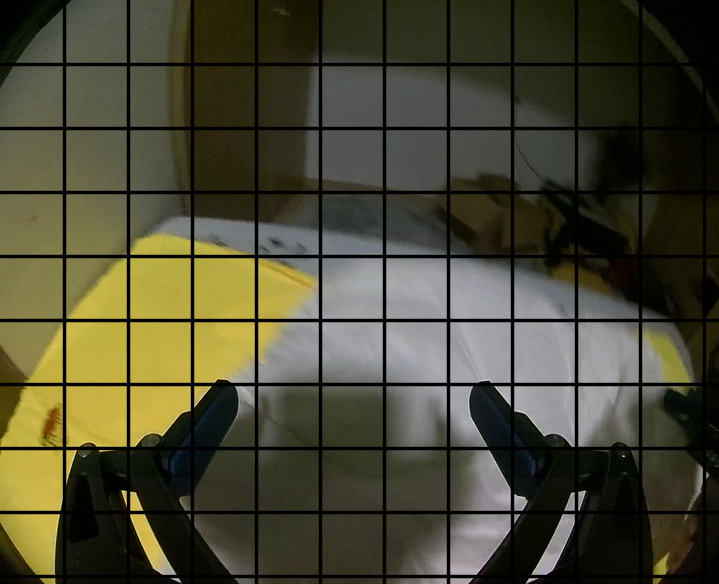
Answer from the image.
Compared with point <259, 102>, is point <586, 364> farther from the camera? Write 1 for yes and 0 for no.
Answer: 0
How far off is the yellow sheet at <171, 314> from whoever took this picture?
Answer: 30.0cm
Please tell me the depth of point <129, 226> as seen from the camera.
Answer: 36.2cm
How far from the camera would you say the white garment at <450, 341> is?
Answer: 27.8cm
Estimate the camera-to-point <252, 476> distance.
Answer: 18.6cm
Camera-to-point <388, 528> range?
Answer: 15.9cm
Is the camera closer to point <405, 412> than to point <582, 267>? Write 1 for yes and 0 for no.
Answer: 1
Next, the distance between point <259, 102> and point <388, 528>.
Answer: 109.9cm
